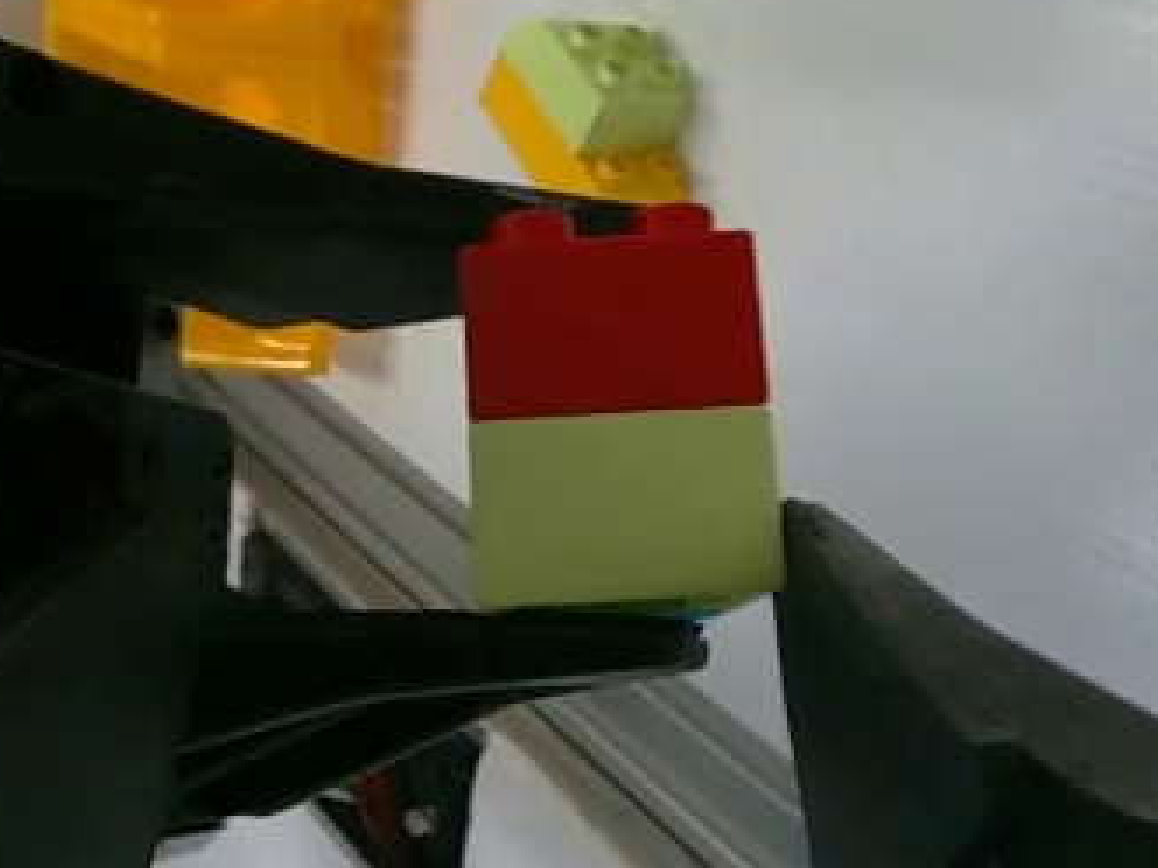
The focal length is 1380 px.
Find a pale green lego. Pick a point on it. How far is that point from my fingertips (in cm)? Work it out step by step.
Where the fingertips would meet: pixel (483, 534), depth: about 14.9 cm
Pale green lego: pixel (613, 85), depth: about 36.2 cm
Ahead = object depth - fingertip depth = 36.2 - 14.9 = 21.3 cm
Right of the fingertips: about 2.6 cm
Down from the fingertips: about -9.1 cm
Distance = sqrt(ahead^2 + right^2 + down^2) = sqrt(21.3^2 + 2.6^2 + (-9.1)^2) = 23.3 cm
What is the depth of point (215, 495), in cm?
20.8
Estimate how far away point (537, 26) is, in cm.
37.8
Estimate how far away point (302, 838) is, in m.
0.647
